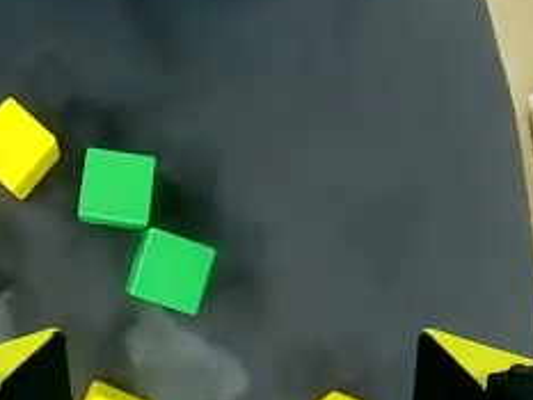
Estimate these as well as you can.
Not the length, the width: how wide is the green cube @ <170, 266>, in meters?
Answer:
0.031
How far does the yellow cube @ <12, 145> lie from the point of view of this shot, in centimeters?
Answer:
18.4
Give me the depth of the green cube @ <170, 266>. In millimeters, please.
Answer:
196
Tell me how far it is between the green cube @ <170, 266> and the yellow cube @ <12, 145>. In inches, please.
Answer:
3.3
